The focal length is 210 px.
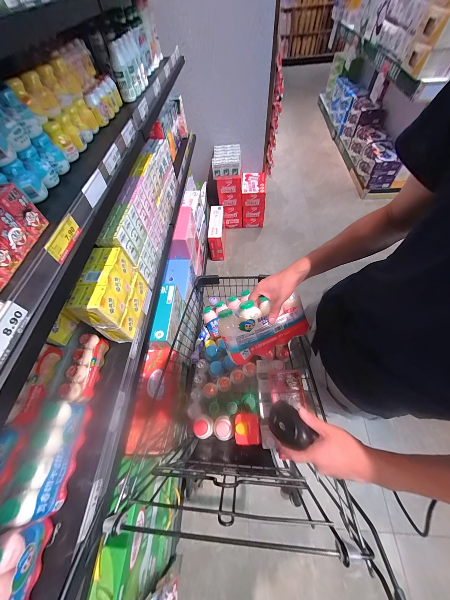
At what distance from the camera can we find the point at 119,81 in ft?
2.592

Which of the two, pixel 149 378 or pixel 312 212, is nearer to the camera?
pixel 149 378

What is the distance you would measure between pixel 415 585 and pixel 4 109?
6.077 ft

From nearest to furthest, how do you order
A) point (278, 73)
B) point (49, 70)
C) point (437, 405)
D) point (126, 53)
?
point (437, 405)
point (49, 70)
point (126, 53)
point (278, 73)

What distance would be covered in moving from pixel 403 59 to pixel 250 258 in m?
1.633

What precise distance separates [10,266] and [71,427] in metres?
0.373

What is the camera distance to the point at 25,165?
0.460 m

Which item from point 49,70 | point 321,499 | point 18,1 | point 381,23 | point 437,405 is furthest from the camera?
point 381,23

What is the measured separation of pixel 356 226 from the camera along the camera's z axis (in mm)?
428

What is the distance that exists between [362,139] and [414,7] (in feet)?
2.525

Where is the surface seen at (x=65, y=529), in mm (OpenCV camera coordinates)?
(-343, 493, 460)

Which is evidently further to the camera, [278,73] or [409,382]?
[278,73]

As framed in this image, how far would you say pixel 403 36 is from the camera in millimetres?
1458

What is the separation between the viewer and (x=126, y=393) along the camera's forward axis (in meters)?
0.587

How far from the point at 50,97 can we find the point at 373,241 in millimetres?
844

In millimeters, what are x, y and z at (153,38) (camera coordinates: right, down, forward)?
(-370, -1348, 1110)

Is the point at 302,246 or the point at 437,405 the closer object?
the point at 437,405

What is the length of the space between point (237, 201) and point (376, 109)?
1.578 meters

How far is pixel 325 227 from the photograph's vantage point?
189.3cm

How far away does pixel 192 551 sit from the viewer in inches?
35.70

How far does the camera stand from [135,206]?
683 millimetres

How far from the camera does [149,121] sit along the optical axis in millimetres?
791

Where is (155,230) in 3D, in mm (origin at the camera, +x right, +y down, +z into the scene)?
(-269, -268, 832)
